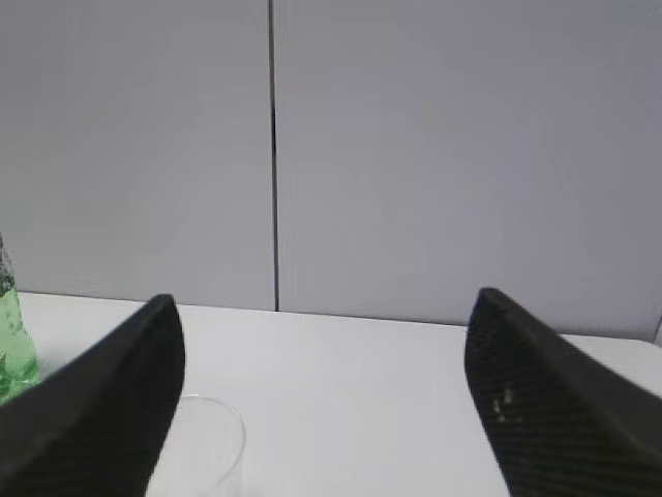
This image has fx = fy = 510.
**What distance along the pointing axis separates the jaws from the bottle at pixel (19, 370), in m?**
0.259 m.

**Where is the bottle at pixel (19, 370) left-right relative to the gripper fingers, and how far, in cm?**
Left by 26.2 cm.

